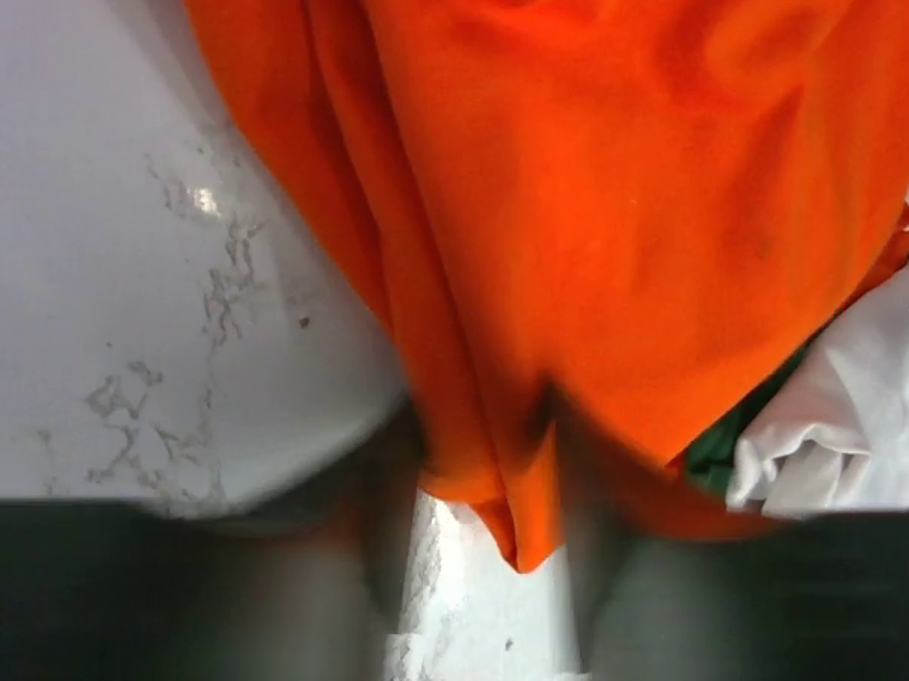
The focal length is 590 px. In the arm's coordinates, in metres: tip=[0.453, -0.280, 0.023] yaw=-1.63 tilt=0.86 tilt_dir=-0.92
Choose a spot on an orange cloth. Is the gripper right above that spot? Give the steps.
Orange cloth: at (598, 177)
Going straight down, the gripper lands at: (485, 396)
Offset right in the picture ≈ 0.020 m
Offset up in the picture ≈ 0.053 m
Picture right, in the arm's axes = (cos(yaw), sin(yaw)) = (cos(-1.63), sin(-1.63)) = (-0.059, -0.998)
Picture up, in the arm's axes = (-sin(yaw), cos(yaw)) = (0.998, -0.059)
Move = offset right × picture right + offset up × picture up = 0.020 × (-0.059, -0.998) + 0.053 × (0.998, -0.059) = (0.052, -0.023) m
Target = tip + move = (0.453, -0.280) + (0.052, -0.023) = (0.505, -0.303) m
Distance to move = √(0.052² + (-0.023)²) = 0.057 m
Lined up (within 0.02 m)? 0.057 ≥ 0.02, so no
